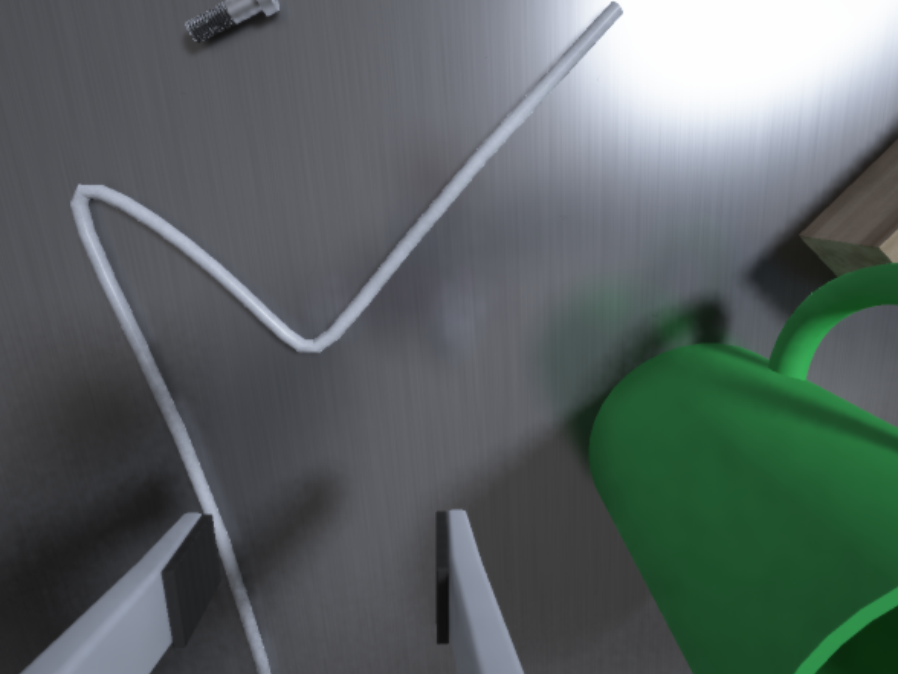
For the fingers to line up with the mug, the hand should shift ninety millimetres to the right.
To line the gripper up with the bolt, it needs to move thirty millimetres to the left.
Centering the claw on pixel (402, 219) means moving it fourteen millimetres to the right and sixty-six millimetres up.
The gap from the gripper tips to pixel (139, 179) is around one hundred twenty-three millimetres.
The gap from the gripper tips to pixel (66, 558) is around one hundred forty-four millimetres.
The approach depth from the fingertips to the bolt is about sixty-one millimetres.
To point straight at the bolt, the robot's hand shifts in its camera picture up.
